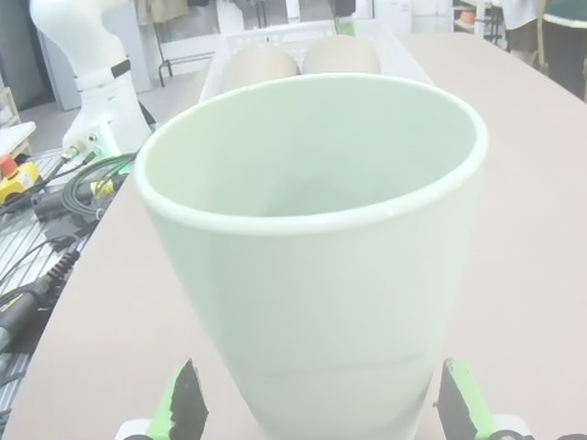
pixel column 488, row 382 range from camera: 207 millimeters
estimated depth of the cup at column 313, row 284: 77 millimeters
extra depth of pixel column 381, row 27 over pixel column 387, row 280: 444 millimeters
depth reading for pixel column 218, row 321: 97 millimeters
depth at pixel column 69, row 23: 627 millimeters
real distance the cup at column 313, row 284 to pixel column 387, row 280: 14 millimeters
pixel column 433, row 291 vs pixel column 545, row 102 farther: Pixel column 545, row 102
